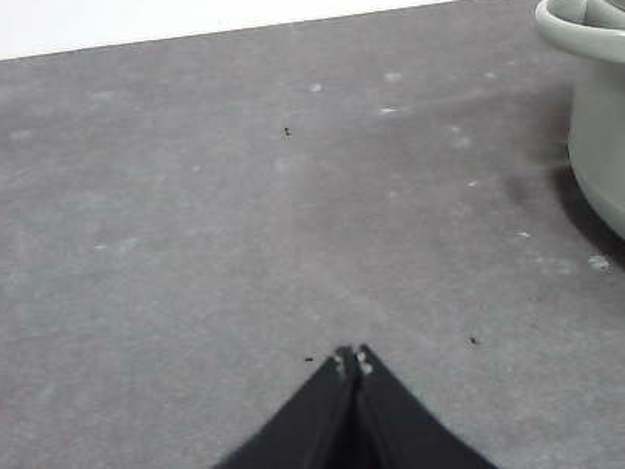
What depth does the camera see point (215,127) at in cm? Round it. 53
From where this photo was taken, how far away is point (323,244) in cm? Round it. 38
How far does point (312,116) lie from the point of view of this shot in cm? Round it. 53
Report the point-to-point distance between point (323,244) and point (596,122). (Unit: cm) Round it. 15
What's the camera depth reading for point (596,122) in cm? Round it. 32
